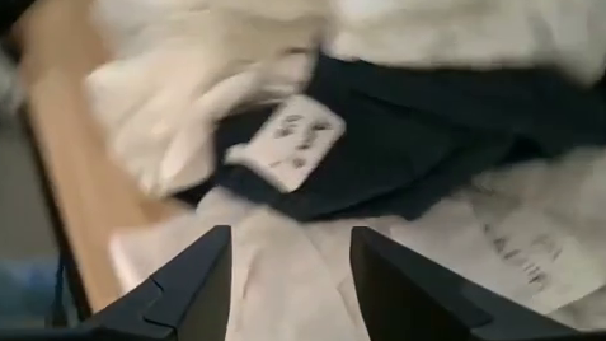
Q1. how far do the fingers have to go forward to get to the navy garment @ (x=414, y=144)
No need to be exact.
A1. 10 centimetres

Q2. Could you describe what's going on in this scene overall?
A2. A gripper is held over a heap of crumpled cloth, mostly white and cream with one dark navy piece in the middle. The cloth seems to lie on a light wooden surface, whose edge shows at the left. The whole picture is quite blurry, as if the camera was moving.

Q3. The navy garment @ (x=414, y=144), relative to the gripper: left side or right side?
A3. right

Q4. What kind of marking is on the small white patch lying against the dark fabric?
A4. It has dark, blurry marks that look like writing or printing, but they are too smeared to read.

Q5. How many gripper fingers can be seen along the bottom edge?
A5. Two

